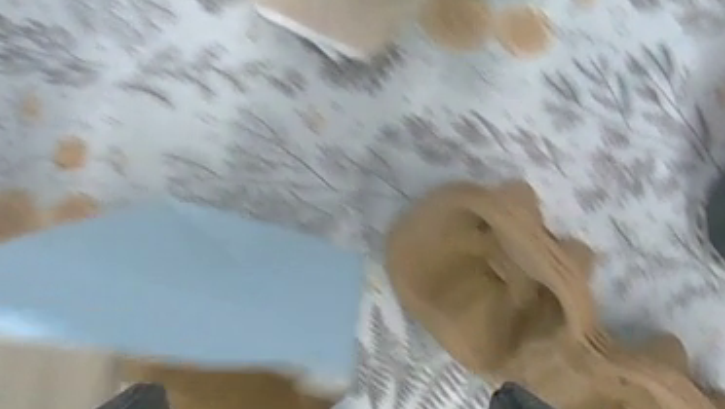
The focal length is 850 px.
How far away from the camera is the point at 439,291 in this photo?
0.464 metres

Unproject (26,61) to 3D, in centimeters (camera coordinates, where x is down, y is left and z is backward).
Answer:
(-8.5, 20.2, -50.7)

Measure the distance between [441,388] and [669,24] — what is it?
0.812 ft

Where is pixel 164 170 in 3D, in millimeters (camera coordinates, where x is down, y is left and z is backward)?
(-19, 117, -495)

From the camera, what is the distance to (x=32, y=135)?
0.500 metres

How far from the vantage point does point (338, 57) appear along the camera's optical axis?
494 mm

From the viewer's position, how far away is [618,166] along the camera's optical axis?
1.614 feet

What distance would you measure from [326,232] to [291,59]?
10.5 cm

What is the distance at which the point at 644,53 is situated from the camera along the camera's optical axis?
0.502m

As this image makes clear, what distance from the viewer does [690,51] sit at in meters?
0.502

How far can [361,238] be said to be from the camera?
0.487 metres

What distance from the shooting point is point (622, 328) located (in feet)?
1.567

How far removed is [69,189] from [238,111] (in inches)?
4.35

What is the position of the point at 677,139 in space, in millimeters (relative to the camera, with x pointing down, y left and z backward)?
(-36, -179, -494)

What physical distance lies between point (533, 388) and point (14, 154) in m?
0.327

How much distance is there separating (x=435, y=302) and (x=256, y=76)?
16.9 cm

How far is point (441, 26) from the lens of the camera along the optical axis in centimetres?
50.6

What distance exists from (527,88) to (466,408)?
0.187 m
